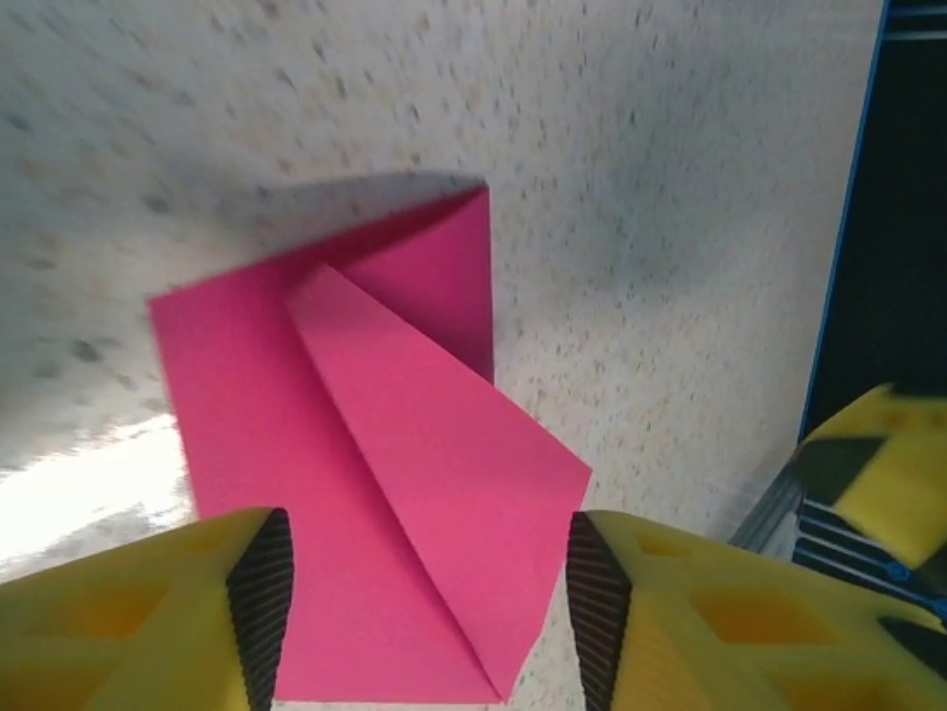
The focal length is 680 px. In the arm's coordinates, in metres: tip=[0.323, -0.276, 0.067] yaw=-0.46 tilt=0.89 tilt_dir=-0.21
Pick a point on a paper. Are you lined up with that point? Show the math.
Paper: at (328, 365)
Going straight down, the gripper lands at: (208, 422)
Gap right in the picture ≈ 0.027 m
Gap up in the picture ≈ 0.004 m
Picture right, in the arm's axes = (cos(yaw), sin(yaw)) = (cos(-0.46), sin(-0.46)) = (0.896, -0.444)
Picture up, in the arm's axes = (-sin(yaw), cos(yaw)) = (0.444, 0.896)
Move = gap right · picture right + gap up · picture up = 0.027 · (0.896, -0.444) + 0.004 · (0.444, 0.896) = (0.026, -0.008) m
New position = tip + move = (0.323, -0.276) + (0.026, -0.008) = (0.349, -0.284) m
Length of the move = √(0.026² + (-0.008)²) = 0.027 m
Lined up (within 0.02 m)? 0.027 ≥ 0.02, so no
